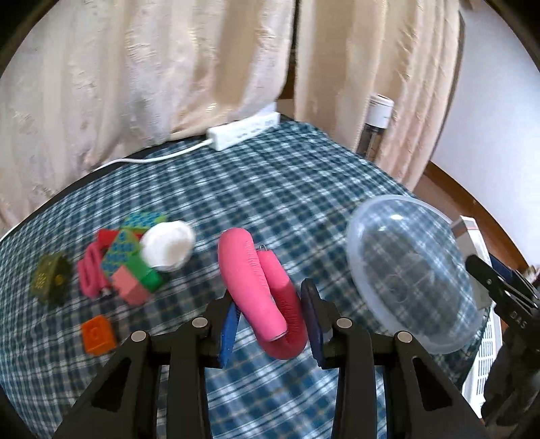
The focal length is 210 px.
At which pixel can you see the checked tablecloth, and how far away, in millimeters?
(288, 203), 284 millimeters

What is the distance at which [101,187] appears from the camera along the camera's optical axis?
1.009ft

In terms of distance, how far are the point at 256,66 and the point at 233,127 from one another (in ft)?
0.441

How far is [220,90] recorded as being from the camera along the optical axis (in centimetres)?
37.2

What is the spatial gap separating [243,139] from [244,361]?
403mm

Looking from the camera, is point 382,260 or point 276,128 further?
point 276,128

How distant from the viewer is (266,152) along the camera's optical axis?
0.383 meters

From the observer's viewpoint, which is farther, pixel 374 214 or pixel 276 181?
pixel 276 181

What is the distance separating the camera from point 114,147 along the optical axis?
0.336 m

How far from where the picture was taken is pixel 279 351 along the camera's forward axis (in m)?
0.096

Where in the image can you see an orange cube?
(97,335)

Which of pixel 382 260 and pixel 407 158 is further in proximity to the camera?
pixel 407 158

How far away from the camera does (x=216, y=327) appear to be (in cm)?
7.4

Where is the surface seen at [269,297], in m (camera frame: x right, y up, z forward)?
(0.000, -0.032, 0.094)

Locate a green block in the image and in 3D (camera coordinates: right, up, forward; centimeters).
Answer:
[147, 275], at (-11.7, -4.5, 17.1)

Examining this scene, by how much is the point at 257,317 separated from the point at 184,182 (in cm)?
28.6

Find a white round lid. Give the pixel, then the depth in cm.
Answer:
(167,246), 20.6 cm

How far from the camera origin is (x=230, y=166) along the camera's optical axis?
34.6cm

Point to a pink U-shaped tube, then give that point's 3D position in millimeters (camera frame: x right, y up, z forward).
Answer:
[259,290], at (-5, -29, 94)

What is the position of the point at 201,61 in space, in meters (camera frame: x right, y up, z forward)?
(-0.144, 0.349, 0.314)

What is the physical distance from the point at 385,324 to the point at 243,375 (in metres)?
0.128

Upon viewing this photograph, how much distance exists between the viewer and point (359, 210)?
0.236m

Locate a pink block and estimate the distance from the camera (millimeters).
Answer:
[130, 287], 158 millimeters
